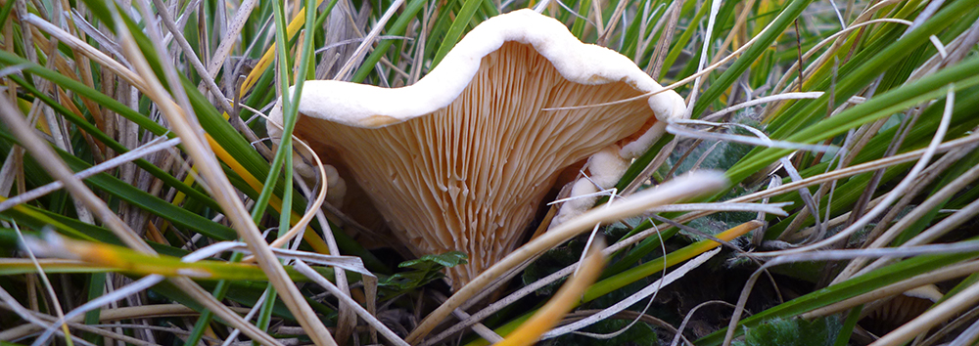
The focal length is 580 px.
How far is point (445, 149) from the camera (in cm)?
9.6
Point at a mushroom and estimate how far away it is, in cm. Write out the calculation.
Pixel: (483, 136)
Endpoints: (274, 136), (674, 92)
Span in the image = √((674 - 274)² + (136 - 92)²) = 402 px
Real span ≈ 6.8 cm
Distance = focal length · real span / span in the image = 580 · 6.8 / 402 = 9.8 cm
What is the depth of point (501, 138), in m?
0.100
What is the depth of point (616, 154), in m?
0.109
